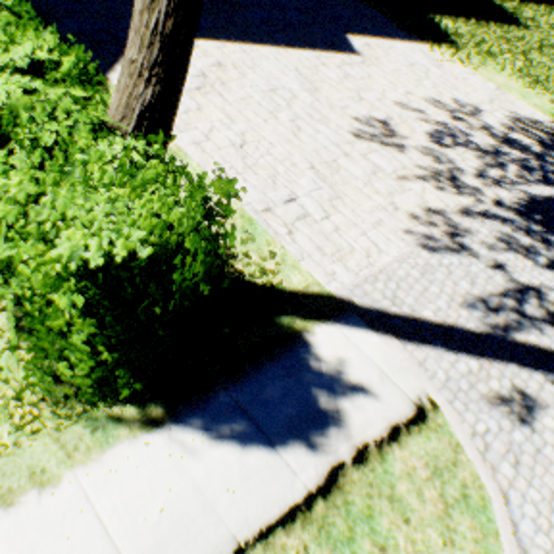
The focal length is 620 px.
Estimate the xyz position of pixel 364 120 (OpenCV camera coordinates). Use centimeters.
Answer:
(161, -300, 1153)

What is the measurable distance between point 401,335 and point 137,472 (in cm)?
365

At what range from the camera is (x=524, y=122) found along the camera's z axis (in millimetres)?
14283

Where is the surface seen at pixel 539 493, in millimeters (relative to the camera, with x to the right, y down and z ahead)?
(2513, 2035, 6846)

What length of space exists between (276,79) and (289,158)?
2.67 m

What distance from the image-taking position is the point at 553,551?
6.44 metres

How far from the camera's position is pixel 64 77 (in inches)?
211

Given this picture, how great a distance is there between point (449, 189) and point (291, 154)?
288cm

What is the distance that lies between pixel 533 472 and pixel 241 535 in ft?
11.0

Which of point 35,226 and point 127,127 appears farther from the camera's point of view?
point 127,127

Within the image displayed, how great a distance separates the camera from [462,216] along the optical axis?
404 inches

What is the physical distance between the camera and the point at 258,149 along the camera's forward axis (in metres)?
9.49

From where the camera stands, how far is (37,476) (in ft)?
15.9

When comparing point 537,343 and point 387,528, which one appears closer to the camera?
point 387,528

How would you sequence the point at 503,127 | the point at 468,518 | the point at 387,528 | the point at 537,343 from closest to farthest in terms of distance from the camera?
1. the point at 387,528
2. the point at 468,518
3. the point at 537,343
4. the point at 503,127

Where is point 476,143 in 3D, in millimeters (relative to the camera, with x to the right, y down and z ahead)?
(3890, -2740, 12521)

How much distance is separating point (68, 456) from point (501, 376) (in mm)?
5057

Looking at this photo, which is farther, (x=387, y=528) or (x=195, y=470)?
(x=387, y=528)

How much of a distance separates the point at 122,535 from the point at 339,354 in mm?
3014

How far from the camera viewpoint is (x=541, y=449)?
23.8ft

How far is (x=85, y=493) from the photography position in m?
4.93

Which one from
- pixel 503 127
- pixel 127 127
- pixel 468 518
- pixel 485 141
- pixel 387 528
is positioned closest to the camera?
pixel 127 127

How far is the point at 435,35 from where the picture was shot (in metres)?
16.8
